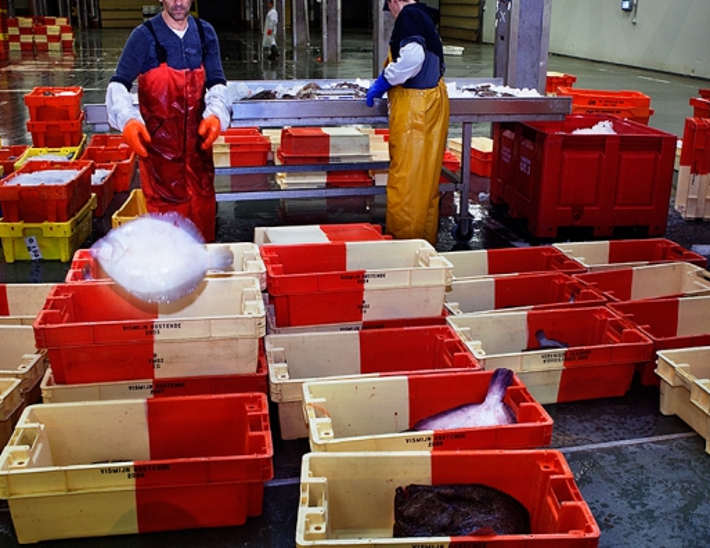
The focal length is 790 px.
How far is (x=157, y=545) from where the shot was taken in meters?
2.80

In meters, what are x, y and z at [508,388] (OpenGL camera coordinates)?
(0.60, -0.44, -3.09)

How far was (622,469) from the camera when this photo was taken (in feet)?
11.0

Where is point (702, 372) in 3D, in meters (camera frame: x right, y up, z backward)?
(1.61, -0.46, -3.72)

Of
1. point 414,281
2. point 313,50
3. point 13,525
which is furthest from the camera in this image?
point 313,50

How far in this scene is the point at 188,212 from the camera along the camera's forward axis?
4.40m

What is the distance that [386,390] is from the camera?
319 centimetres

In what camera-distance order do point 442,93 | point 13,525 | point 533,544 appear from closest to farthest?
point 533,544 < point 13,525 < point 442,93

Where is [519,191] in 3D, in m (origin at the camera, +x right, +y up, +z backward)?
(1.38, 0.69, -6.64)

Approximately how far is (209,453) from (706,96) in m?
6.99

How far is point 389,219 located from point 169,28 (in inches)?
84.8

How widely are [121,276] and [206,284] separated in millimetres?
553

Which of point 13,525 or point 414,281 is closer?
point 13,525

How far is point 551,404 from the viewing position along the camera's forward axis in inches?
152

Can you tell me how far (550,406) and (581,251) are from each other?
1403mm

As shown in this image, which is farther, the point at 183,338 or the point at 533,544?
the point at 183,338

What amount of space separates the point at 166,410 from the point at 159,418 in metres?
0.04

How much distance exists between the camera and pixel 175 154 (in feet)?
13.9

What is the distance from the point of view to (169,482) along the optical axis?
2.71m

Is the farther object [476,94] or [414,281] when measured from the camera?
[476,94]

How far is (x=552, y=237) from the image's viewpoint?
250 inches

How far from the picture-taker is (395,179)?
18.1 feet

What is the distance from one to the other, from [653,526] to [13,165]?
642 cm
